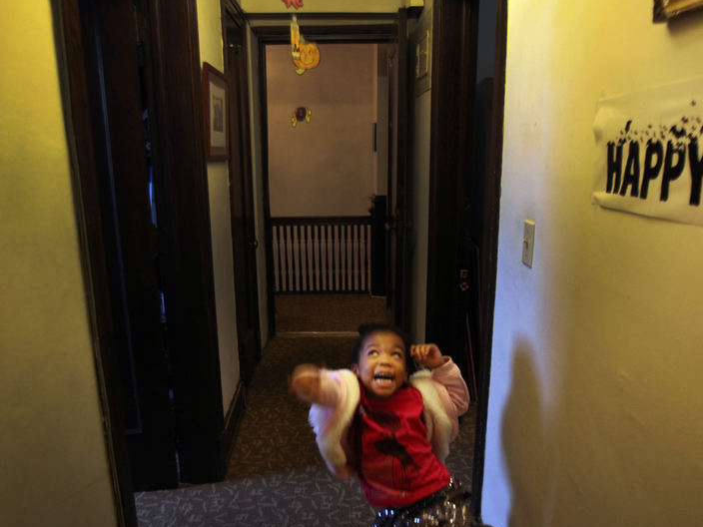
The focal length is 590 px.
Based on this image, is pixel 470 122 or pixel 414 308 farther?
pixel 414 308

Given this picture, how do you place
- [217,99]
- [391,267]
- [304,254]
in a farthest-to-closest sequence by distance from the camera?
[304,254] → [391,267] → [217,99]

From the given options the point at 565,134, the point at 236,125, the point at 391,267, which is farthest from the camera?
the point at 391,267

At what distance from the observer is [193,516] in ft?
7.43

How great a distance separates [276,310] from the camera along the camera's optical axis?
5250mm

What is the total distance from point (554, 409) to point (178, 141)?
65.6 inches

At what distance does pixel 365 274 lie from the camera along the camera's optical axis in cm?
598

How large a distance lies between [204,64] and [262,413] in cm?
181

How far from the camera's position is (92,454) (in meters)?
1.31

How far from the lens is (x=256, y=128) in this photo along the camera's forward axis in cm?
403

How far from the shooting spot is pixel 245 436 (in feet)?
9.67

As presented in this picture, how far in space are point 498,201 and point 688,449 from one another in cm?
106

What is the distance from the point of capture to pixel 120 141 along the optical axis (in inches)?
87.7

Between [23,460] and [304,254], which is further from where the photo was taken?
[304,254]

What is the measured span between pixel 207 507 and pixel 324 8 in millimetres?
2906

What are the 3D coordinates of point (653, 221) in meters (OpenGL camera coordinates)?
(0.46, 0.06, -0.90)

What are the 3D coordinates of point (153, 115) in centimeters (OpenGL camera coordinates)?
(-75, 56, -224)

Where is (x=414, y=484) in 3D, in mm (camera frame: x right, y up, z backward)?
(163, -569, -1477)

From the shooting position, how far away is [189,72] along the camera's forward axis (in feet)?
7.36

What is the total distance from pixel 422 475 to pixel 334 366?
241 cm

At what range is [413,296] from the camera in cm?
355

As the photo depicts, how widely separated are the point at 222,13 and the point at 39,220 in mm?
2099

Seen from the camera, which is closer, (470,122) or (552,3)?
(552,3)
